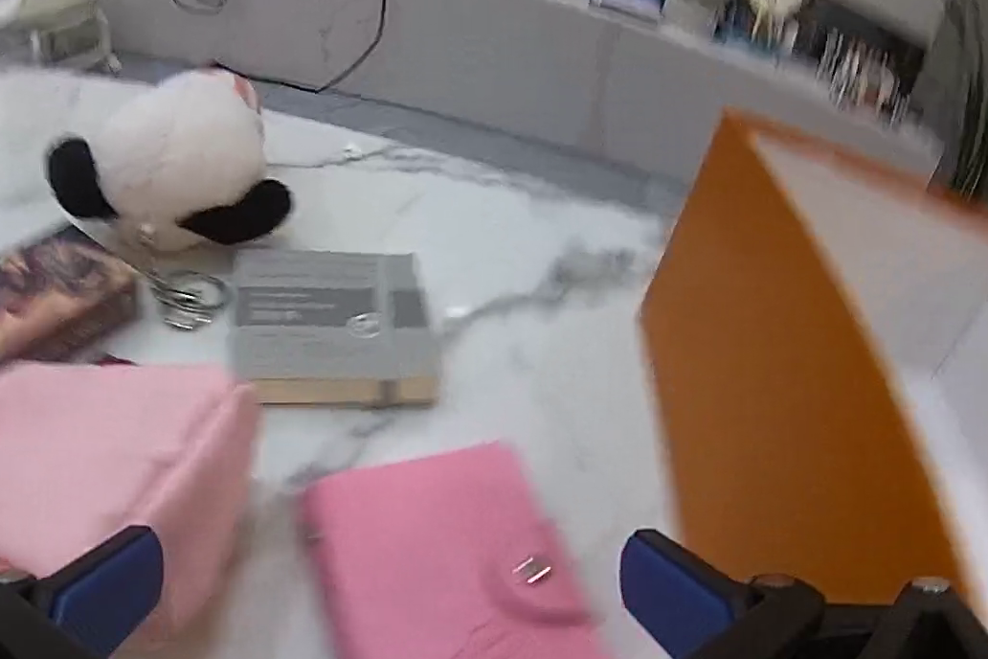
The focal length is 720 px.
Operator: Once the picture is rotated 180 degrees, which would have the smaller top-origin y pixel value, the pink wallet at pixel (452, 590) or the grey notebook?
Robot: the pink wallet
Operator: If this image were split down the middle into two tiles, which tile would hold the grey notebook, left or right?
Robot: left
